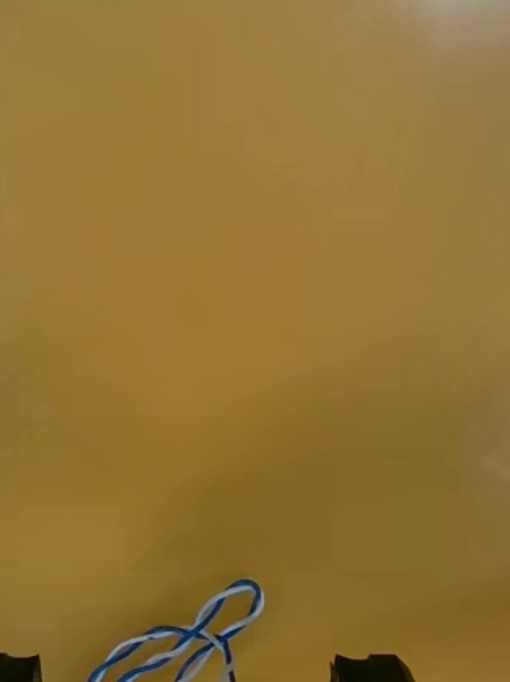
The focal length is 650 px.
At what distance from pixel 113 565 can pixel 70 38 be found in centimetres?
10.5

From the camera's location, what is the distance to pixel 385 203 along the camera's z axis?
0.12m

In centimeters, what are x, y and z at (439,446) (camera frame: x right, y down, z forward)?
(3.8, 2.2, 13.9)

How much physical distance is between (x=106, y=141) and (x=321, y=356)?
0.06m

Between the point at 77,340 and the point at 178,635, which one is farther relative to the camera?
the point at 178,635

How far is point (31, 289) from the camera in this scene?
0.12 metres

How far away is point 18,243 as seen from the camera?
117mm

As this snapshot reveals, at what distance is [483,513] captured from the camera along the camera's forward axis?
145 millimetres

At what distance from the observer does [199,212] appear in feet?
0.39

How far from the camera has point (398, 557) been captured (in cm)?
14.5

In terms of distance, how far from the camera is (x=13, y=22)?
0.11 meters

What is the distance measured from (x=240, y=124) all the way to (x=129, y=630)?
4.36 inches

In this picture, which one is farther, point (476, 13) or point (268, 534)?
point (268, 534)

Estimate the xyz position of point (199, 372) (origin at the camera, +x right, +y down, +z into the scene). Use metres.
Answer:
(-0.011, 0.006, 0.128)

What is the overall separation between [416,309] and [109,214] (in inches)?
2.44

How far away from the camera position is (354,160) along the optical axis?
0.398 ft

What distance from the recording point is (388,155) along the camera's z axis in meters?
0.12

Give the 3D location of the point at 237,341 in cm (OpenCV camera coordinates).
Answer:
(-0.4, 0.0, 12.7)

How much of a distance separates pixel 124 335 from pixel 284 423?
3.7 centimetres

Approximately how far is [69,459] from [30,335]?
0.03 meters
